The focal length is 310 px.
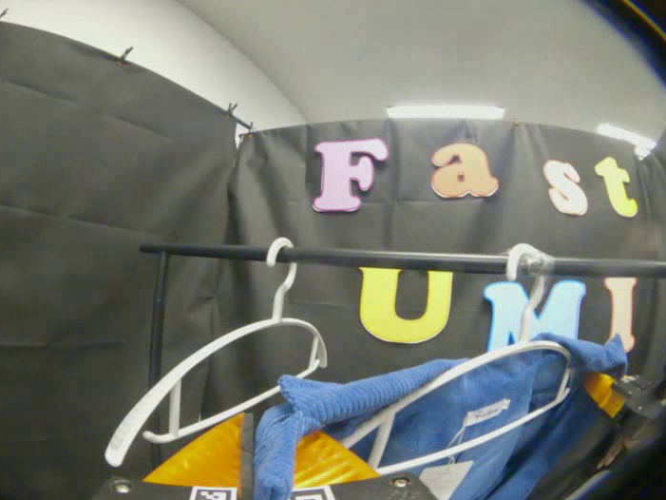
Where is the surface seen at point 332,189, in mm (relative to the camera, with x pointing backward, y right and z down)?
(-1183, 3, -270)

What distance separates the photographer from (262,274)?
3.600 ft

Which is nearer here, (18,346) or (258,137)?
(18,346)

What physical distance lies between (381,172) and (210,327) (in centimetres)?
94.2

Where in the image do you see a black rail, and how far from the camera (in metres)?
(411, 261), 0.272 metres

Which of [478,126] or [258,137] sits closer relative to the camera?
[478,126]

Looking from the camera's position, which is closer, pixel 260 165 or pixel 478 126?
pixel 478 126

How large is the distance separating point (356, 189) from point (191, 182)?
0.673 meters

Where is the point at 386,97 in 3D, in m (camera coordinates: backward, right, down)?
(-2.985, 0.701, -1.909)

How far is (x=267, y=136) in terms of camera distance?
135.3 centimetres

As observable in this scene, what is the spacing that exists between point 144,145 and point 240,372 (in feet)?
3.378

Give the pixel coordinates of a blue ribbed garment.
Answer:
(487, 422)

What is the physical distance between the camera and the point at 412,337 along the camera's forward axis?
0.906m

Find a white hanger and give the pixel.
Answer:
(468, 384)

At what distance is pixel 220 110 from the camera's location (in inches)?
53.51

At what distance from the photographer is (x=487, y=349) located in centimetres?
82.0

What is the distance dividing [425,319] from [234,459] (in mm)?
918

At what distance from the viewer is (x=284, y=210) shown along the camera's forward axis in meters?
1.221

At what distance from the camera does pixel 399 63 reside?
7.733 ft

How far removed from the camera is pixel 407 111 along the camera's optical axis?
311.8 cm
